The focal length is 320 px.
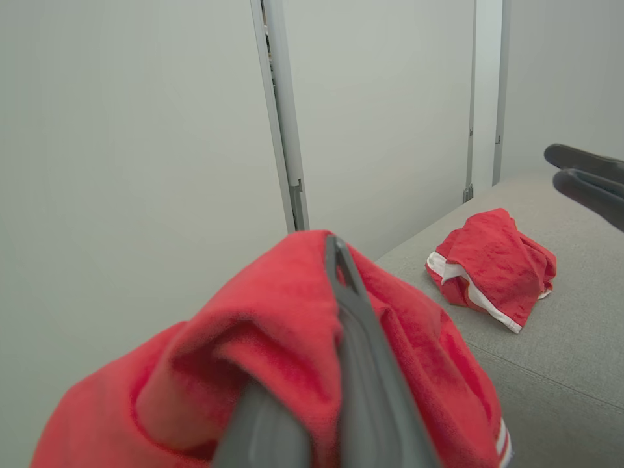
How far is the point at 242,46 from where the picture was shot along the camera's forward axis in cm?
62.6

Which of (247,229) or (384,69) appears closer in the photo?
(247,229)

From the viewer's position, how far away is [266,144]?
0.715 metres

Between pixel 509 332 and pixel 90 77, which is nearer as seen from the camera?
pixel 509 332

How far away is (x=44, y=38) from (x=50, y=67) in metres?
0.037

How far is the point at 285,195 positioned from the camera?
784mm

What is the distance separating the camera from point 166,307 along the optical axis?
63.2 cm

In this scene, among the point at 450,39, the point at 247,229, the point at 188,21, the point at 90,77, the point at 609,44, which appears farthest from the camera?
the point at 450,39

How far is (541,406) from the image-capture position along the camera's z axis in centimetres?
36.5

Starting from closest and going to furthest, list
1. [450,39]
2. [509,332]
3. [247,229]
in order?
1. [509,332]
2. [247,229]
3. [450,39]

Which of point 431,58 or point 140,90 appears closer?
point 140,90

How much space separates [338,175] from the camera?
2.922 ft

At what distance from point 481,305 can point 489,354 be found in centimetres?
6.5

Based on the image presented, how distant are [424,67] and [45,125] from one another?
1070 millimetres

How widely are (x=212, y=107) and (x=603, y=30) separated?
44.83 inches

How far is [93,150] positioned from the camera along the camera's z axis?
0.499 metres

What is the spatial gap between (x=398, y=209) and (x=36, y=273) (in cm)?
99.0

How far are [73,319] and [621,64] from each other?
58.17 inches

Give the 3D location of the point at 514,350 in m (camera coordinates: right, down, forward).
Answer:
(0.268, 0.155, 0.404)

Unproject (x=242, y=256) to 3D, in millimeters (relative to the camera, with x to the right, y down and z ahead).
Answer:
(-156, 51, 730)

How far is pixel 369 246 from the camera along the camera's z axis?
1.068 meters

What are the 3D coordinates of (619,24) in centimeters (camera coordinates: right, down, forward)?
(88.8, -60.7, 80.1)

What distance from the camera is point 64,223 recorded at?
494mm
